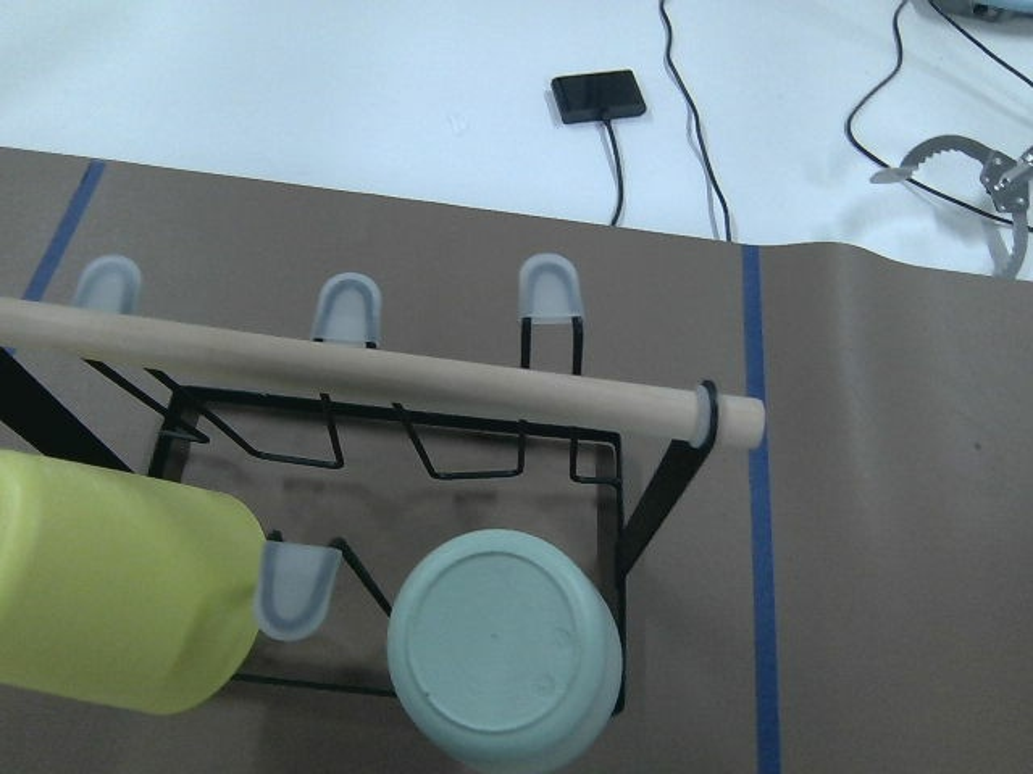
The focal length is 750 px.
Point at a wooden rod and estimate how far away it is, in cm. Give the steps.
Position in the image: (378, 378)
Opposite edges: (348, 399), (354, 349)
Size in the image = √((354 - 348)² + (399 - 349)²) = 50 px
True size ≈ 1.4 cm
Distance from the camera = focal length × true size / size in the image = 750 × 1.4 / 50 = 21.0 cm
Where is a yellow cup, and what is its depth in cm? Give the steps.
Position in the image: (131, 571)
Opposite edges: (98, 702), (140, 476)
Size in the image = √((140 - 98)² + (702 - 476)²) = 230 px
True size ≈ 6.8 cm
Distance from the camera = focal length × true size / size in the image = 750 × 6.8 / 230 = 22.2 cm
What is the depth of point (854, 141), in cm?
65.0
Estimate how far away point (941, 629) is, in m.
0.356
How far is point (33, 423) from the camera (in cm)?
26.1
